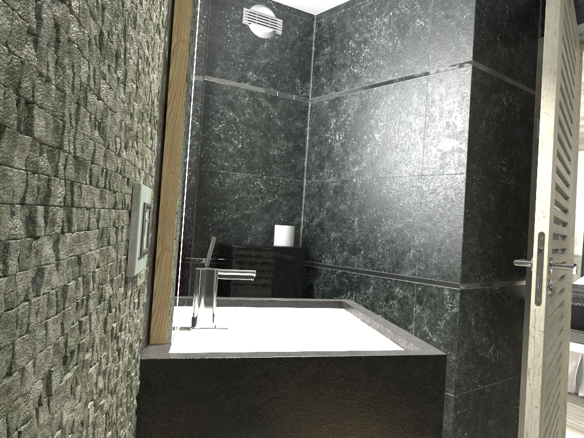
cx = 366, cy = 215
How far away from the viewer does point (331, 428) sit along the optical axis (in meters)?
1.01

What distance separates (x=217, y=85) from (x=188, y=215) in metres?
1.97

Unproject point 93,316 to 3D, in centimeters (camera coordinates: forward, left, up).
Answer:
(51, 28, -10)

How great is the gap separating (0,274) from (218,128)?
298 cm

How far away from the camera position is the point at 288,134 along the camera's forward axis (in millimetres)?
3386

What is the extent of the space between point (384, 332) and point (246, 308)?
56 centimetres

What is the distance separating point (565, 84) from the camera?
219 centimetres

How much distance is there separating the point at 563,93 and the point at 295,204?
1914 millimetres

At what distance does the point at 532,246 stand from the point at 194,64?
7.47 feet

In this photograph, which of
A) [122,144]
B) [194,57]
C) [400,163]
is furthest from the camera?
[400,163]

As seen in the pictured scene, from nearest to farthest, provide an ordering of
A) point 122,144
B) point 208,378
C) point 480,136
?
point 122,144, point 208,378, point 480,136

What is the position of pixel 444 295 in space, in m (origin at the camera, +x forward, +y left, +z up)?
(2.54, -0.40, -0.41)

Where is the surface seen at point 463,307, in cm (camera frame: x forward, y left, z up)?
(250, -48, -46)

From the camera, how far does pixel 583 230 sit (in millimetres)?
7320

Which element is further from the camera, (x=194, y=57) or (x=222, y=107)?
(x=222, y=107)

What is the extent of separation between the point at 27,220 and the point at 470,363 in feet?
8.11

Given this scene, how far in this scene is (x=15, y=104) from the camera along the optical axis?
0.91ft

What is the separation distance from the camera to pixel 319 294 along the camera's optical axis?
3.27 meters

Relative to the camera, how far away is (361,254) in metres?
3.00

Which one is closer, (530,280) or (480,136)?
(480,136)

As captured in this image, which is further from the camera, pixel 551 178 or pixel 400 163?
pixel 400 163

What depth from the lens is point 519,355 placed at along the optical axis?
9.49ft

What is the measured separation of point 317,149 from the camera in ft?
11.1
